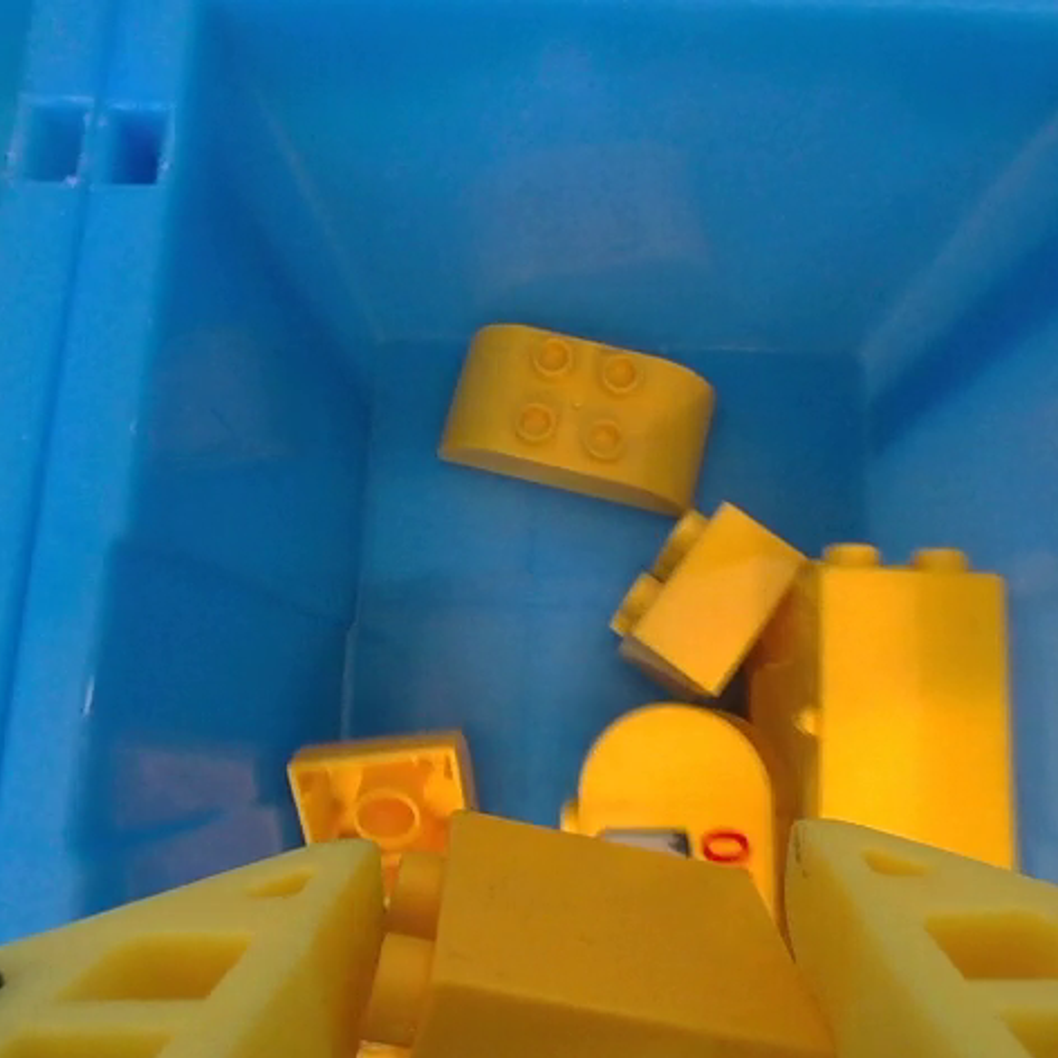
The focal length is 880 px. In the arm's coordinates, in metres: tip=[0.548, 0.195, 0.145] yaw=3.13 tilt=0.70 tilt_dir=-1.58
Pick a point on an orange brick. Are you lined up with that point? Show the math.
Orange brick: pixel (615, 976)
Spot straight below the gripper: (582, 870)
Error right in the image: about 0.003 m
Error up in the image: about -0.007 m
Image right, in the arm's axes = (cos(yaw), sin(yaw)) = (cos(3.13), sin(3.13)) = (-1.000, 0.012)
Image up, in the arm's axes = (-sin(yaw), cos(yaw)) = (-0.012, -1.000)
Move = error right * image right + error up * image up = 0.003 * (-1.000, 0.012) + (-0.007) * (-0.012, -1.000) = (-0.003, 0.007) m
Target = tip + move = (0.548, 0.195) + (-0.003, 0.007) = (0.545, 0.202) m
Distance to move = sqrt((-0.003)^2 + 0.007^2) = 0.008 m
Lined up (within 0.02 m)? 0.008 < 0.02, so yes
